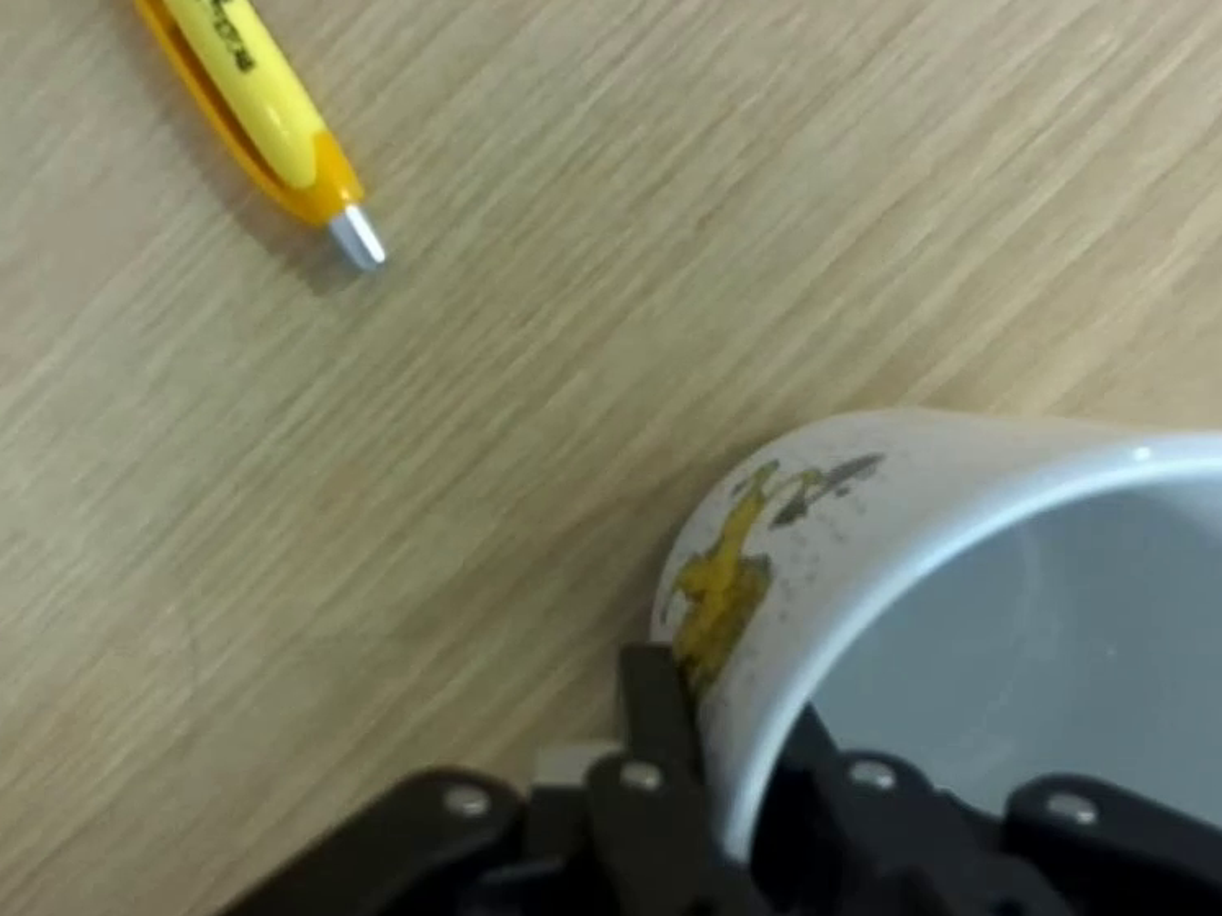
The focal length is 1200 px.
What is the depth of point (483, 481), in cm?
20.1
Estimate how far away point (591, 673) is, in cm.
21.1
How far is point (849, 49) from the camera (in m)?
0.186
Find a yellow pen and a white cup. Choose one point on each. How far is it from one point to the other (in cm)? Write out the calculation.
Yellow pen: at (247, 92), depth ≈ 17.4 cm
White cup: at (1186, 615), depth ≈ 17.5 cm
Gap in the image plane ≈ 15.6 cm
Depth gap = 17.5 − 17.4 = 0.1 cm
Total distance = √(gap in the image plane² + depth gap²) = √(15.6² + 0.1²) = 15.6 cm
